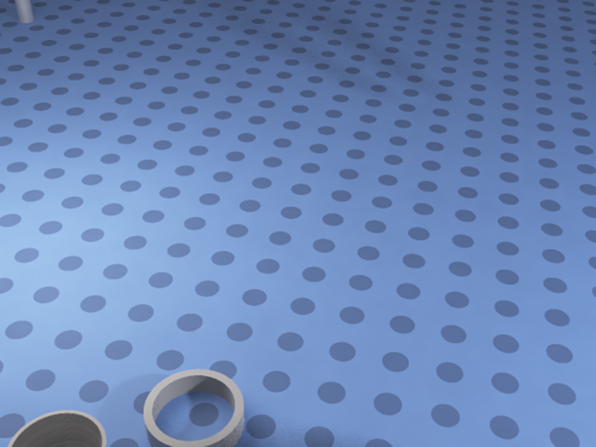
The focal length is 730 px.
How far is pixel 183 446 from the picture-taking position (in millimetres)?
642

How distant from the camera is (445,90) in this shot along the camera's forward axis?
1.263 m

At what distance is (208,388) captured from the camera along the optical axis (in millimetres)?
717

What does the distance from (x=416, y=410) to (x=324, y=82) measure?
0.716m

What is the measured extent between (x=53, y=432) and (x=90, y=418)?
37mm

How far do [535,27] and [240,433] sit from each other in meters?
1.169

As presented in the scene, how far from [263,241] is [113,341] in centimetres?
22.9

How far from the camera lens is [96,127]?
3.702 feet

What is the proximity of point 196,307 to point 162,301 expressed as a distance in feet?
0.130

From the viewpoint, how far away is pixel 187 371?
2.332 feet

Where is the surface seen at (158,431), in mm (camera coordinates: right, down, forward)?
(-125, 186, 654)

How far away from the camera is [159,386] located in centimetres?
69.5

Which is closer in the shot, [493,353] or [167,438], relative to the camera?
[167,438]

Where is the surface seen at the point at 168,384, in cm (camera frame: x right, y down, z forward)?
(-12.3, 15.3, 69.8)

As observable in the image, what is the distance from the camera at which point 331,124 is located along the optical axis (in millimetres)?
1156

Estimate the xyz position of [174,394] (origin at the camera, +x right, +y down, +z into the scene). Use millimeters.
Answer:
(-120, 166, 711)

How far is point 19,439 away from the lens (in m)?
0.587

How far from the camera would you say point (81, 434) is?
24.15 inches

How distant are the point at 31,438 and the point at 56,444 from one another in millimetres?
25
